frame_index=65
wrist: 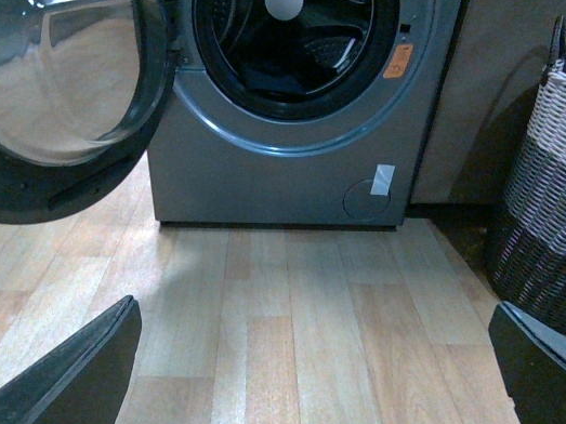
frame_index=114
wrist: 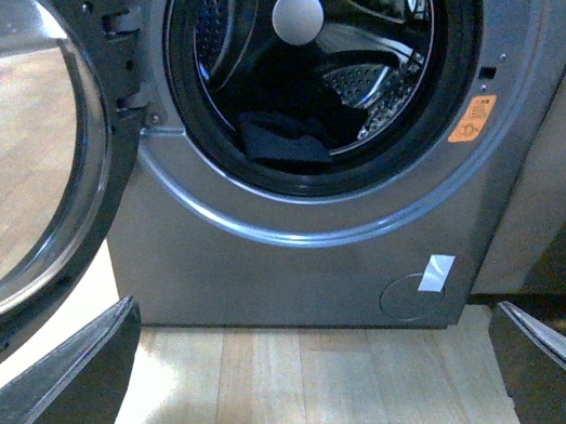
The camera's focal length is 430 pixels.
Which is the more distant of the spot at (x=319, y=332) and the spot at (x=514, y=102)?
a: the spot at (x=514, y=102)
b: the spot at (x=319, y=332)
b

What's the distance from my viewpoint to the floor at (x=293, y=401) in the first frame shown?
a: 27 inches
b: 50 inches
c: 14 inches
a

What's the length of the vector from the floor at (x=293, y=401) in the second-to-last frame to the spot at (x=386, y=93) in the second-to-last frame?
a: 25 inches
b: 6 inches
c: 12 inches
a

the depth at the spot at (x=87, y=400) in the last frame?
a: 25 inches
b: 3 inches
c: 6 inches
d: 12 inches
b

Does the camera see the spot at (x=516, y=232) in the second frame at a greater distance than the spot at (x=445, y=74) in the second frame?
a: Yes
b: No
a

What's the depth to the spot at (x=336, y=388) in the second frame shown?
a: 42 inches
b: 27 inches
b

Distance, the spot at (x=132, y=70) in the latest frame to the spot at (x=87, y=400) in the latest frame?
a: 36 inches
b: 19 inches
b

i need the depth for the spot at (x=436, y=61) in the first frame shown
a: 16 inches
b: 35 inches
b

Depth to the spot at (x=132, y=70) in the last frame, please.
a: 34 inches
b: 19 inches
b

